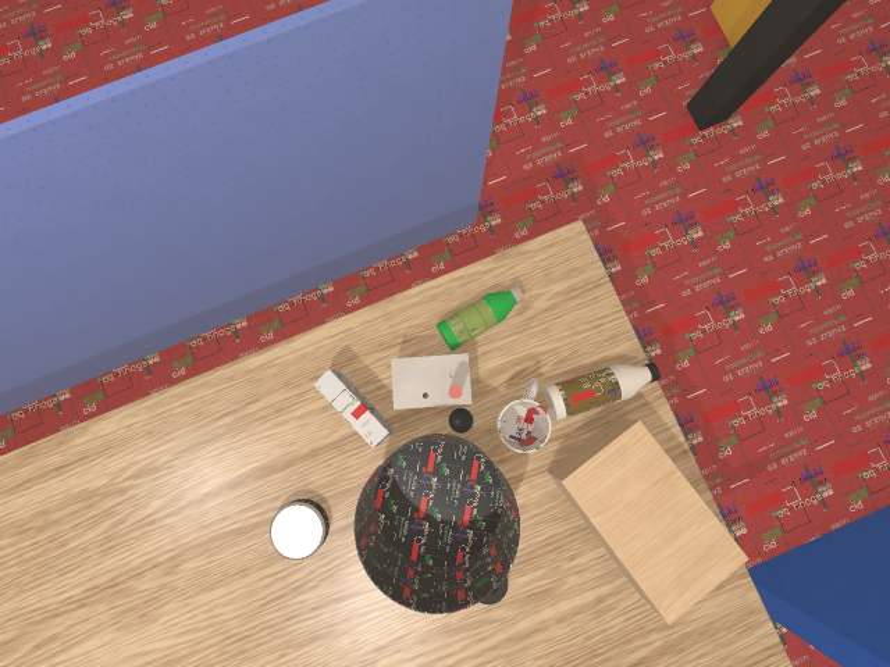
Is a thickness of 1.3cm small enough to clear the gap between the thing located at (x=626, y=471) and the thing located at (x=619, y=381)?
yep
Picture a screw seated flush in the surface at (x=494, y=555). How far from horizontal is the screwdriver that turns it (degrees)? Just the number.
1
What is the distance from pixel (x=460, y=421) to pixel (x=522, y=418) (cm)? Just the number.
10.5
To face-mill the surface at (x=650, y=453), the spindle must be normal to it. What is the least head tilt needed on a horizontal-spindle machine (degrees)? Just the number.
90
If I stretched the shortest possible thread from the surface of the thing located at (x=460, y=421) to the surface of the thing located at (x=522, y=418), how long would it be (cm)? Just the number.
3.6
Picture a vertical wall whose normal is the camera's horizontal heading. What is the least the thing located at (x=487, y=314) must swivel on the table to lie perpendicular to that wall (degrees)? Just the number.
60
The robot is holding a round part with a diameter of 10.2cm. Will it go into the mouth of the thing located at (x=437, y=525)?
yep
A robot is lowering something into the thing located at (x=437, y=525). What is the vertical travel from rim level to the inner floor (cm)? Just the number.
16.5
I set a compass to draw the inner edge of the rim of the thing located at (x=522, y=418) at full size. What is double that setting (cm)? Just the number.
7.1
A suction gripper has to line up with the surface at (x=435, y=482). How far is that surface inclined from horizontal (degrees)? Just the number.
0
